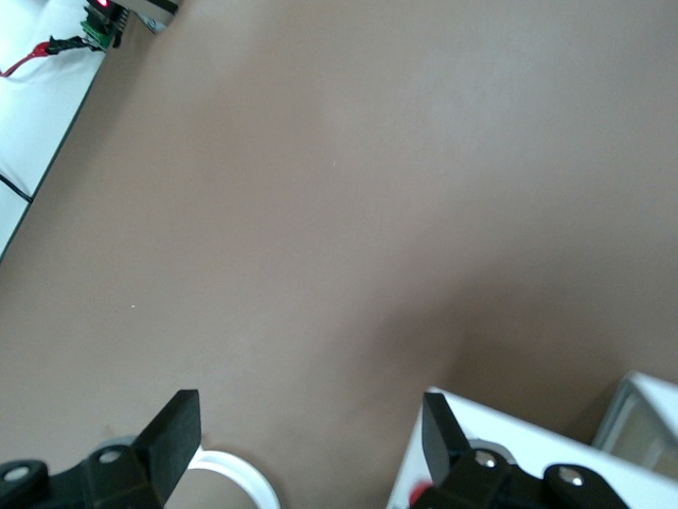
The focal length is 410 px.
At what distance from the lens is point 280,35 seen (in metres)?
0.398

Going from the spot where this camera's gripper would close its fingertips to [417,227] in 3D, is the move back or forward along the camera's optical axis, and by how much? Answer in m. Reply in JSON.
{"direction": "forward", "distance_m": 0.236}

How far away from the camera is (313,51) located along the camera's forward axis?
0.392m

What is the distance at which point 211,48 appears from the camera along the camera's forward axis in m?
0.421

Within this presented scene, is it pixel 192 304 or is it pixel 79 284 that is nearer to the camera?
pixel 192 304

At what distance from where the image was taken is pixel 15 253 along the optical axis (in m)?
0.573

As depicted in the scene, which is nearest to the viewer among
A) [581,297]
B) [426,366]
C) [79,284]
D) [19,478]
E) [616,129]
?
[19,478]

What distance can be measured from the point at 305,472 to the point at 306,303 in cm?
22.2

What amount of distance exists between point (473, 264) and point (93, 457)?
0.346 metres

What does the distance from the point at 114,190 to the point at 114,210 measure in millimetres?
25

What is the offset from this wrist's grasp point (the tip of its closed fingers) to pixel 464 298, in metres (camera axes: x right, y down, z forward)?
(0.131, -0.018, 0.238)

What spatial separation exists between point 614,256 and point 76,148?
1.966 feet

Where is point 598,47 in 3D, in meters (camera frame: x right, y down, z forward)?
(0.206, -0.168, 0.326)

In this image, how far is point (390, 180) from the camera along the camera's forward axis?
0.397 m

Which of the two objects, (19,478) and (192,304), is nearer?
(19,478)

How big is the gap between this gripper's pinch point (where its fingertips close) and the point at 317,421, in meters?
0.347

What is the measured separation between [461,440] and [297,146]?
35.1 cm

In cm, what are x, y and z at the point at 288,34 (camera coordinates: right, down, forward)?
(-5.1, -21.5, 39.5)

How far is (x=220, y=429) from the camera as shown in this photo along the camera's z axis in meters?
0.530

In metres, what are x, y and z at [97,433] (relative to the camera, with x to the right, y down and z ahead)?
(-0.362, 0.263, 0.602)

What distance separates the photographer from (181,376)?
1.738 ft

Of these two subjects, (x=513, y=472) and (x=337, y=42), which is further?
(x=337, y=42)

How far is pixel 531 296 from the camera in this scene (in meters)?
0.383

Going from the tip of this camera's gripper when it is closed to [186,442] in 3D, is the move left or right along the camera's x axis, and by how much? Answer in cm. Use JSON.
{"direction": "left", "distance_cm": 4.2}

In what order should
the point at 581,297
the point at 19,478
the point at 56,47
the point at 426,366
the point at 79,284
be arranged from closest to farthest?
1. the point at 19,478
2. the point at 581,297
3. the point at 426,366
4. the point at 56,47
5. the point at 79,284

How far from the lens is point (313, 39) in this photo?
39.0 cm

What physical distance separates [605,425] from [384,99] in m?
0.371
